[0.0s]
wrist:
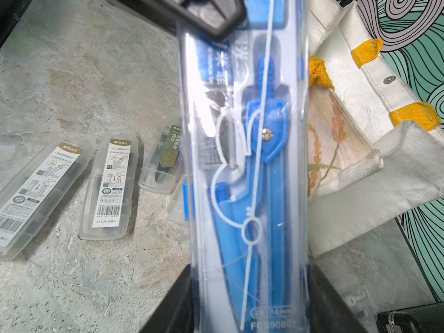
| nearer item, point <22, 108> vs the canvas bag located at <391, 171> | The canvas bag located at <391, 171> |
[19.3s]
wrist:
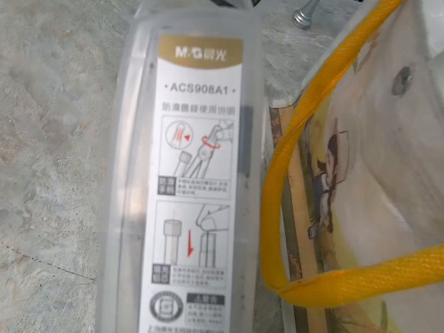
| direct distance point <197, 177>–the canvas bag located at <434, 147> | 12.0 cm |
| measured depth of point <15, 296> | 20.1 cm |
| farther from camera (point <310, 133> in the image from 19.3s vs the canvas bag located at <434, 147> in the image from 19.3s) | Point <310, 133> in the image from 19.3s |
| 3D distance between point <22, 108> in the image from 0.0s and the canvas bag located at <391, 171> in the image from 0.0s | 43.9 cm |
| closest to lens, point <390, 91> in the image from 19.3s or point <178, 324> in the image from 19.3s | Point <178, 324> in the image from 19.3s |
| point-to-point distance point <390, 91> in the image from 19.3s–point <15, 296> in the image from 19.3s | 26.7 cm |
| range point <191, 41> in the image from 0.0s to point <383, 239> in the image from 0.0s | 51.0 cm |
